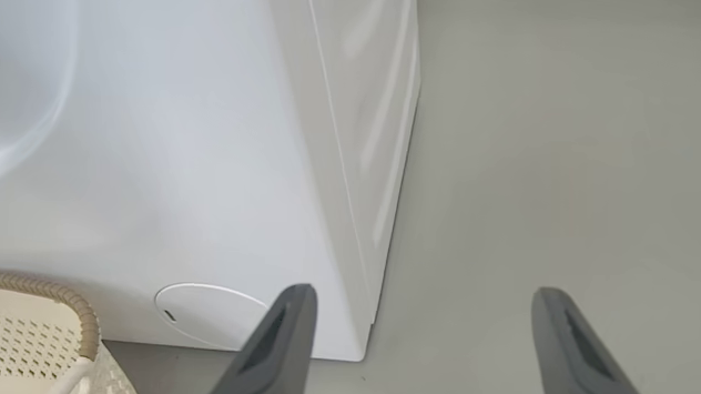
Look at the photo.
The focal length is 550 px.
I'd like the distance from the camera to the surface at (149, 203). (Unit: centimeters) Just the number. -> 34
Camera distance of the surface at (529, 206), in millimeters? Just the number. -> 569
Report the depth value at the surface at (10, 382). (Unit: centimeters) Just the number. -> 52
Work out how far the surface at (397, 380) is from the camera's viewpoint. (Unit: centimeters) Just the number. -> 46
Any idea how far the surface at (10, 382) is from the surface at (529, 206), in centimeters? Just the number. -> 53
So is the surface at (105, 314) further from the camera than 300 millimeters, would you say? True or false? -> true
